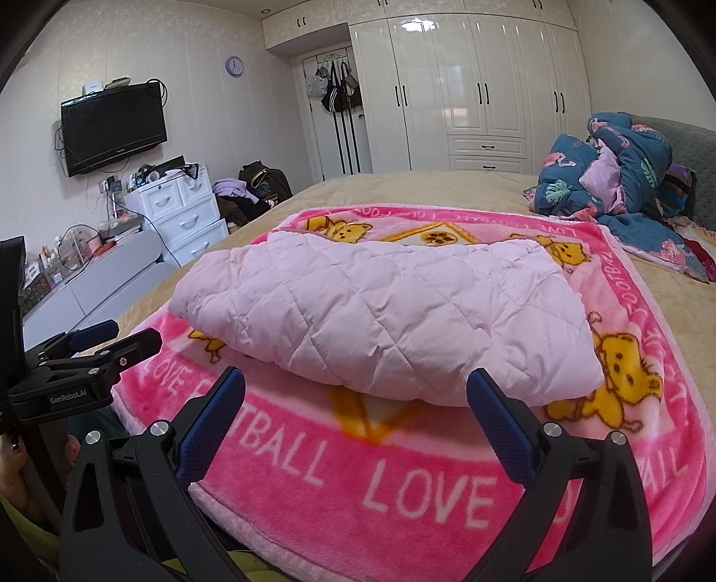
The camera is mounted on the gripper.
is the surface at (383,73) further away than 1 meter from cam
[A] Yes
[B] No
[A] Yes
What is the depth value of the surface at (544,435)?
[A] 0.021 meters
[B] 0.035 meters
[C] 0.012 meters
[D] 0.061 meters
[D] 0.061 meters
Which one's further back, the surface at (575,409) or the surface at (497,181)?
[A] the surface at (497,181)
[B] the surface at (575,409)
[A] the surface at (497,181)
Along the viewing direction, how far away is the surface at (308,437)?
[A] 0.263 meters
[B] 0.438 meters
[A] 0.263 meters
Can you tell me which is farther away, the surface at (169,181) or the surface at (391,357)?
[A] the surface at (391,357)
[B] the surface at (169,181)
[B] the surface at (169,181)
